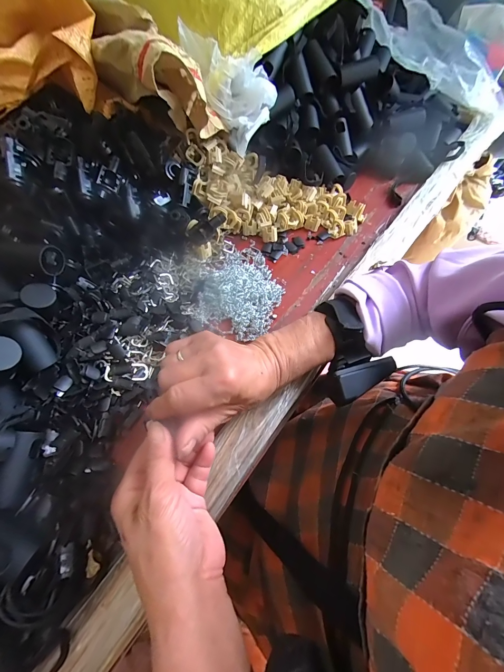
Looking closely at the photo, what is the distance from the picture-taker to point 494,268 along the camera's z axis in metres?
0.221

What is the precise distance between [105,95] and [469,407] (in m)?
0.534

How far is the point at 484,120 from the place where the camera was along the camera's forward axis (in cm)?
56.0

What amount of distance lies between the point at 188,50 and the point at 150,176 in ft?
0.571

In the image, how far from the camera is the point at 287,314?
1.251 ft

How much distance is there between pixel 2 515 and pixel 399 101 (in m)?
0.774

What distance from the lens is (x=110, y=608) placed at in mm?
224

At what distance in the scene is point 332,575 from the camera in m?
0.239

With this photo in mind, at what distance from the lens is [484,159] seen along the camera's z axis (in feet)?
2.489

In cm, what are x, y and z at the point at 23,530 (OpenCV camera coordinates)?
(-18.7, 15.9, 24.4)

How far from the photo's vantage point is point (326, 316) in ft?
0.905

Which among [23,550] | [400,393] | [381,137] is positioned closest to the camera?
[23,550]

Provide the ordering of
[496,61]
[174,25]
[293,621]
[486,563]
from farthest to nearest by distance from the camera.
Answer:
1. [496,61]
2. [174,25]
3. [293,621]
4. [486,563]

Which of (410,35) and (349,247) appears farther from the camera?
(410,35)

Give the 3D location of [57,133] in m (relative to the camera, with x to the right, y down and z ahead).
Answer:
(-0.227, -0.236, 0.347)

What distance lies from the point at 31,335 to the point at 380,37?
2.402ft

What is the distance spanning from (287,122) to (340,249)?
0.209 meters

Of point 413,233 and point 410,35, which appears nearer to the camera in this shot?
point 413,233

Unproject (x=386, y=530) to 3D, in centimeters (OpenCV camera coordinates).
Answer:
(7.3, 10.6, 16.2)

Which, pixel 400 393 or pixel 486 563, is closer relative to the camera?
pixel 486 563

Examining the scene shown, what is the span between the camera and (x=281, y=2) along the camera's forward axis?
385mm

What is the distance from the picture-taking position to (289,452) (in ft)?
1.149

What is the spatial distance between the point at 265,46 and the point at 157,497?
54.0 centimetres
